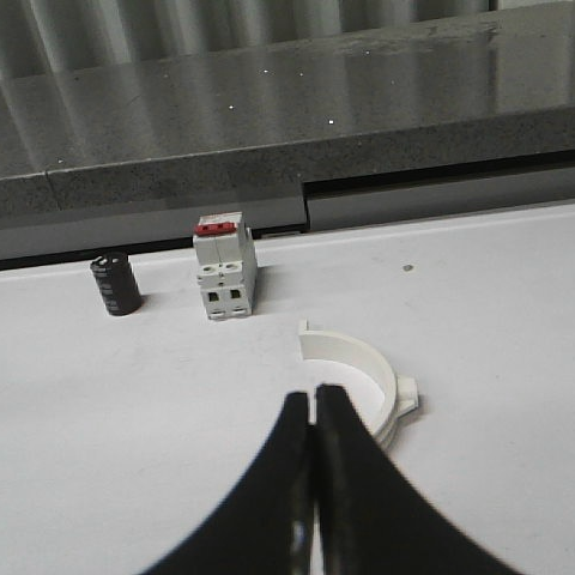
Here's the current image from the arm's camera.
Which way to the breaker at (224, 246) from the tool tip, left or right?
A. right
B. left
B. left
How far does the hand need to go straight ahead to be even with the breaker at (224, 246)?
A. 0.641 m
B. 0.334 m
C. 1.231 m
B. 0.334 m
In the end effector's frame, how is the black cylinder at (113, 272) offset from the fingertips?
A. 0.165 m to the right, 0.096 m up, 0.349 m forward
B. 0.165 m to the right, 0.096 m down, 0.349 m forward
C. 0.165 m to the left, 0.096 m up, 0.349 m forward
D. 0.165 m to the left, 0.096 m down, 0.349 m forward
D. 0.165 m to the left, 0.096 m down, 0.349 m forward
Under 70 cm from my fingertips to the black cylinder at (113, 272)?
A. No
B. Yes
B. Yes
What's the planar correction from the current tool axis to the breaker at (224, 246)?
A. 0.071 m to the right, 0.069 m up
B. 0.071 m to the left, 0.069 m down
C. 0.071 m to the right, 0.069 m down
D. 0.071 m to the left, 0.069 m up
B. 0.071 m to the left, 0.069 m down
